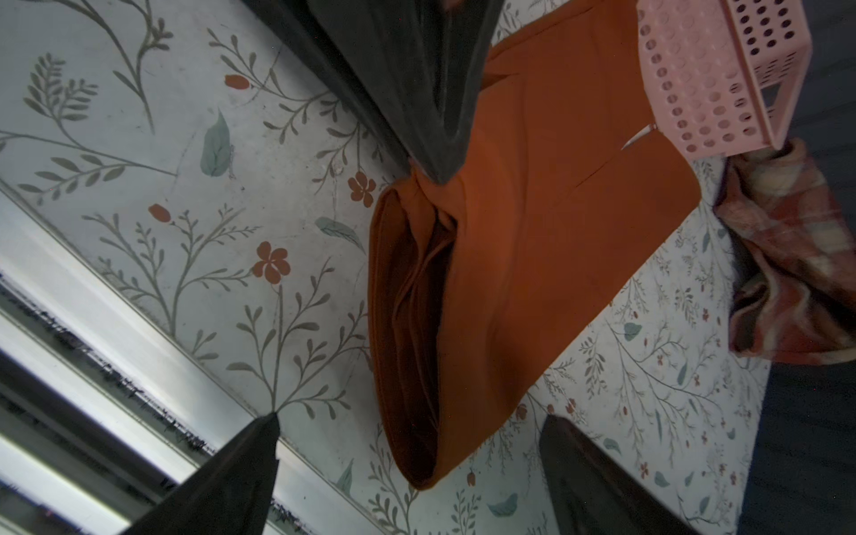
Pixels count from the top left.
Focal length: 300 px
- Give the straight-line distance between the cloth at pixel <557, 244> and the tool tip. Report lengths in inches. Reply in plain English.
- approx 8.2 inches
